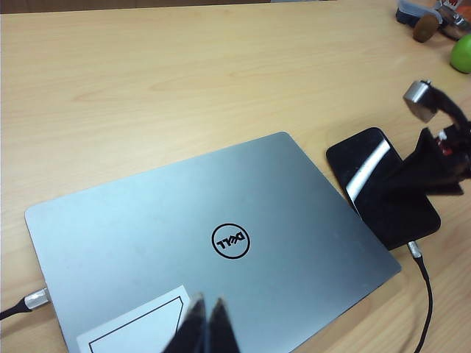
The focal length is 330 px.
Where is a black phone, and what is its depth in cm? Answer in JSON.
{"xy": [379, 187], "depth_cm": 43.9}
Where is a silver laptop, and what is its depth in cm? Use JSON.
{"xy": [221, 235], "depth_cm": 34.3}
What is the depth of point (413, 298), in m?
0.376
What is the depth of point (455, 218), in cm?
47.3
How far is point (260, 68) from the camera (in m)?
0.595
